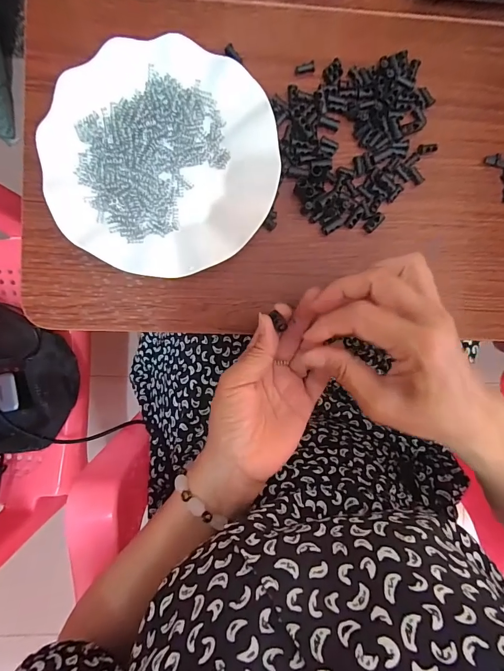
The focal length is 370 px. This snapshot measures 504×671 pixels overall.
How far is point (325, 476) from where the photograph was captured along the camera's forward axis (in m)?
0.338

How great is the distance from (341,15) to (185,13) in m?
0.138

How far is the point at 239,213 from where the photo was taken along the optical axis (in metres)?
0.308

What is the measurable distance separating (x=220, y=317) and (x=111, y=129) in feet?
0.587

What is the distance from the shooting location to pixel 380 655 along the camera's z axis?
168 millimetres

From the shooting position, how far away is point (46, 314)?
1.042 feet

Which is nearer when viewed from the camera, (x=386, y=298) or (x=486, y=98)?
(x=386, y=298)

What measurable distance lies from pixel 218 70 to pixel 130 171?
0.109m

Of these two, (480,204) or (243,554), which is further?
(480,204)

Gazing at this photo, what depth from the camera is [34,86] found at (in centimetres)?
30.9

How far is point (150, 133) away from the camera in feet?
0.998

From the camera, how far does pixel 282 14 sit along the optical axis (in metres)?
0.324

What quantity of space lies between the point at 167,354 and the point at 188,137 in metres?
0.266

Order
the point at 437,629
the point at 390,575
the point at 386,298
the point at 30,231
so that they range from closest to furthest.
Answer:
1. the point at 437,629
2. the point at 390,575
3. the point at 386,298
4. the point at 30,231

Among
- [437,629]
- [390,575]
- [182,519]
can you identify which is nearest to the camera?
[437,629]

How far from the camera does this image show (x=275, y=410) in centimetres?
29.1

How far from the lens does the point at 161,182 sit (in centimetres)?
31.1

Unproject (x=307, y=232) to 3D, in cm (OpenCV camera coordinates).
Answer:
(5.0, -9.3, 33.0)

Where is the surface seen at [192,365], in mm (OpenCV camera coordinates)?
(-72, 36, 442)

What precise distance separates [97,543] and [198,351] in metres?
0.226

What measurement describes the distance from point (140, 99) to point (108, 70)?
1.23 inches

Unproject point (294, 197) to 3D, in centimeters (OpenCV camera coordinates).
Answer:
(3.8, -12.4, 32.8)

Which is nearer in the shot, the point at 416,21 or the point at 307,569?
the point at 307,569
